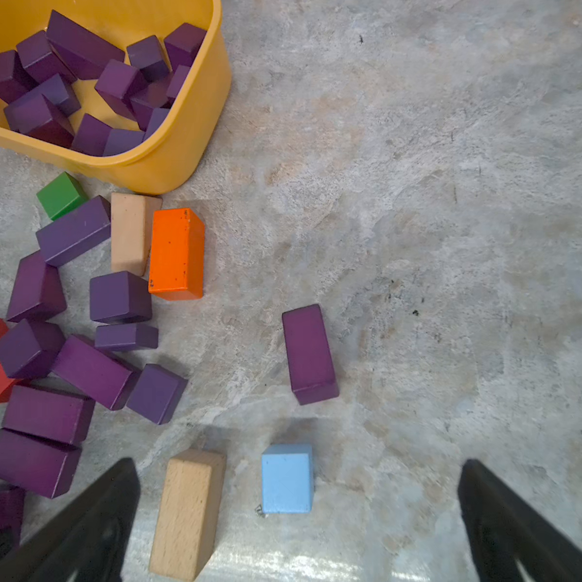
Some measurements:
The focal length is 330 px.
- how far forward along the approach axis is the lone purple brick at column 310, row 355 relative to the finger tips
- 13.2 cm
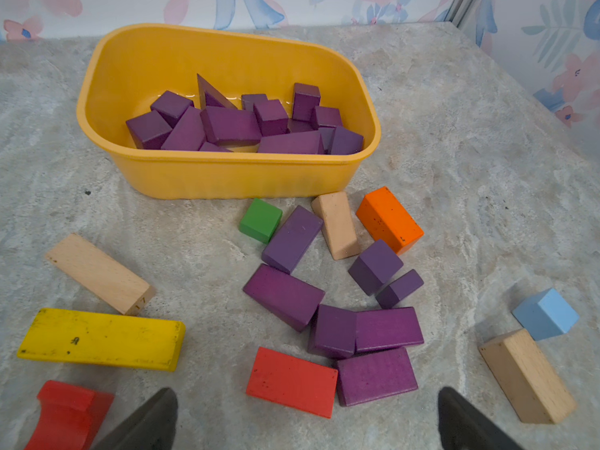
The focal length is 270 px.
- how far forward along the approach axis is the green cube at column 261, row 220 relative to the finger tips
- 16.2 cm
